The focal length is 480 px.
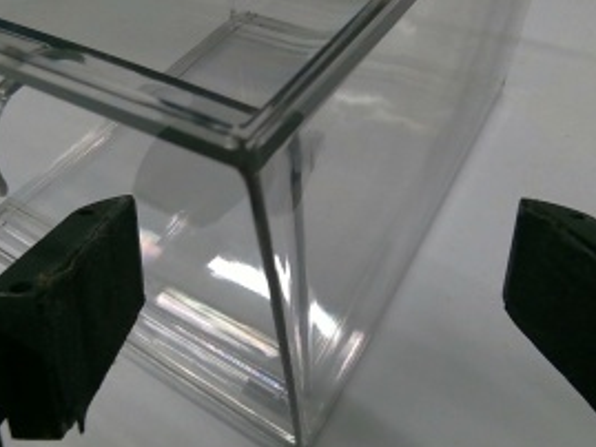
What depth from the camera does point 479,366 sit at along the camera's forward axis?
148 mm

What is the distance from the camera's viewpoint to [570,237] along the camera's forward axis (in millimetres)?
81

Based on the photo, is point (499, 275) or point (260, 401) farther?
point (499, 275)

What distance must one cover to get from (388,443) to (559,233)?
0.267 feet

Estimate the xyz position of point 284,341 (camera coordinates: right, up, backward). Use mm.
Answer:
(-2, -18, -74)

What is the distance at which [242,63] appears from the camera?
0.251 m

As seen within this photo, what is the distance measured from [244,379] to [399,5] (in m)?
0.117

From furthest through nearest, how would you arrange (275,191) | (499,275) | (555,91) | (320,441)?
(555,91)
(499,275)
(320,441)
(275,191)

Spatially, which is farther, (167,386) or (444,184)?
(444,184)

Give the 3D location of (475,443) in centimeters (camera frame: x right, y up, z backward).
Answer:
(4.8, -6.0, -13.4)

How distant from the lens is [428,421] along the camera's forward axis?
0.454ft

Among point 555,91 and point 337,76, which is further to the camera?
point 555,91

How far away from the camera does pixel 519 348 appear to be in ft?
0.494

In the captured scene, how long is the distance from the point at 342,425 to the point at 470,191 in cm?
10.4

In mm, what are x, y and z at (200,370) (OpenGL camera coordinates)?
(-30, -46, -150)

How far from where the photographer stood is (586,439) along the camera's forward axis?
134 mm

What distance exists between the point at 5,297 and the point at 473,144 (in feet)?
0.622

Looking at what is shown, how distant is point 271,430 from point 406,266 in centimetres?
7.1

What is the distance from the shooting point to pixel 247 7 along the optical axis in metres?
0.282

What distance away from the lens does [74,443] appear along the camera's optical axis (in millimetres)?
138

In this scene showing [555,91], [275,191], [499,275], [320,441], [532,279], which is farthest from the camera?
[555,91]

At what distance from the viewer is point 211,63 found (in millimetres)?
253
